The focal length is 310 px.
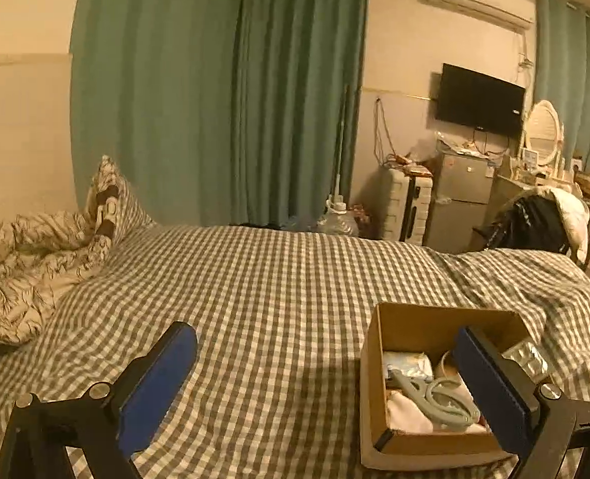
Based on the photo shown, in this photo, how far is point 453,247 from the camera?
1921 mm

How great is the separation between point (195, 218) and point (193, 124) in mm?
545

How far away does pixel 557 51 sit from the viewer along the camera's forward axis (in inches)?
57.33

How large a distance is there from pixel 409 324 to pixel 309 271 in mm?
276

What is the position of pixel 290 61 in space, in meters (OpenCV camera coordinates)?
(-0.054, -1.287, 1.988)

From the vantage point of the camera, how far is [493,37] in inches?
64.27

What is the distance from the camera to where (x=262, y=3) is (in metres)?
1.844

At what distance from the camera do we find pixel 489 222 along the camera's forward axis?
181.6cm

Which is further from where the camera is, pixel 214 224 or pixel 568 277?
pixel 214 224

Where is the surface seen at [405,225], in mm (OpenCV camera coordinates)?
(703, -88, 1898)

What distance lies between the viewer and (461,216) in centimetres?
184.8

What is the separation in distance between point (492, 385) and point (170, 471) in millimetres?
333

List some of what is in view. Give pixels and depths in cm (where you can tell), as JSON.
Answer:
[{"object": "light blue packet", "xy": [407, 366], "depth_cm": 37.6}, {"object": "checkered bed", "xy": [261, 295], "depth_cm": 55.6}, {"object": "open cardboard box", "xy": [371, 375], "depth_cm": 30.7}, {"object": "small fridge", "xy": [460, 204], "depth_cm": 182.3}, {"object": "wall TV", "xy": [482, 101], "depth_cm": 179.6}, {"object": "rumpled duvet", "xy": [8, 274]}]

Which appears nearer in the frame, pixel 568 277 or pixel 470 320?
pixel 470 320

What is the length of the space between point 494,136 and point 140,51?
2334 millimetres

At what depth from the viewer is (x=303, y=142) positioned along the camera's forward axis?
2.212 m

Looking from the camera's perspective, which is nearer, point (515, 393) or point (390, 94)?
point (515, 393)

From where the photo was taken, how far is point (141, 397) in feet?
0.240
